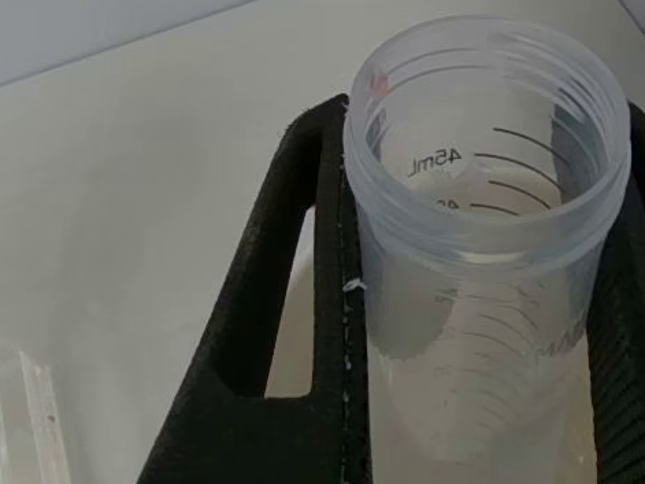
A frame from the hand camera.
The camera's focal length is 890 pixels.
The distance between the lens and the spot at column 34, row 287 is 26 cm.
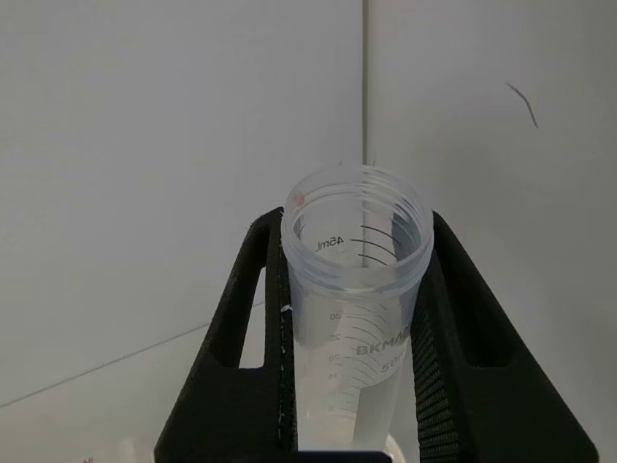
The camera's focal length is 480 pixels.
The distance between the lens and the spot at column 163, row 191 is 28 cm.
